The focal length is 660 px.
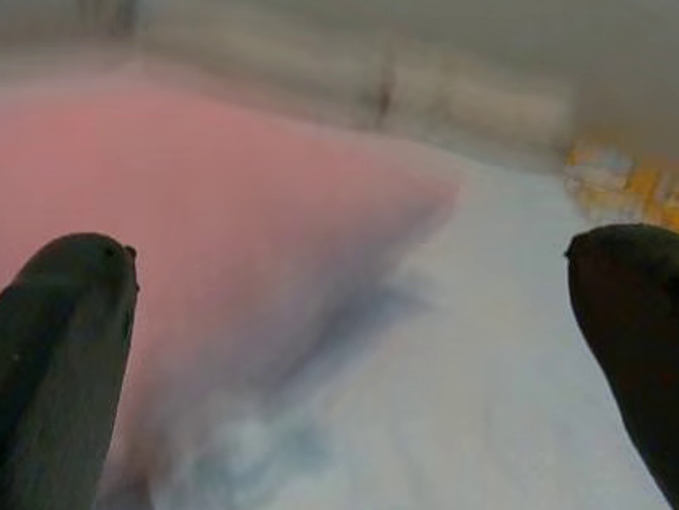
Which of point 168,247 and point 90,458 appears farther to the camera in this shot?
point 168,247

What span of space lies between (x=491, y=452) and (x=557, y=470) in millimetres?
37

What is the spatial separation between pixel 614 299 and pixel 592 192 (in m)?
0.935

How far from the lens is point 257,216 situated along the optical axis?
0.306 metres

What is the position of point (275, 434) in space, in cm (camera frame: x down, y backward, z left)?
(8.6, -32.4, 3.1)

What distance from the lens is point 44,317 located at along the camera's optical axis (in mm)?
70

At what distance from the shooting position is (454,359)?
45.2cm

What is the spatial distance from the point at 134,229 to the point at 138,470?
87 millimetres

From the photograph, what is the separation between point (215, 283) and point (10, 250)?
76mm

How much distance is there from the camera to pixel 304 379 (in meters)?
0.386

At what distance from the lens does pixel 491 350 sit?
1.568 ft

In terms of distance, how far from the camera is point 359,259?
1.282 ft

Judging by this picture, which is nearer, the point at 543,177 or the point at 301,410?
the point at 301,410

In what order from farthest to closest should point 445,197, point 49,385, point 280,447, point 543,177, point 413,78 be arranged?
point 413,78 > point 543,177 > point 445,197 > point 280,447 > point 49,385

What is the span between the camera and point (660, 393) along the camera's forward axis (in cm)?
8.5

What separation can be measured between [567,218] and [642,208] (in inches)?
6.81

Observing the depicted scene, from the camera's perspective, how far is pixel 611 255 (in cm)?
9.3

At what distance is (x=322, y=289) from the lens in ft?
1.162

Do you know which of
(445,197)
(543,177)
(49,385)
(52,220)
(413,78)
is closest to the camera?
(49,385)

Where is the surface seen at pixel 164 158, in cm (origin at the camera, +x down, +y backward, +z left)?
(-4.4, -29.7, 8.0)

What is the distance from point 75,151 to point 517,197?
0.682m

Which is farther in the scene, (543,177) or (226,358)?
(543,177)

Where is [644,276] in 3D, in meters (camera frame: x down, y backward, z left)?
(0.003, -0.086, -0.039)
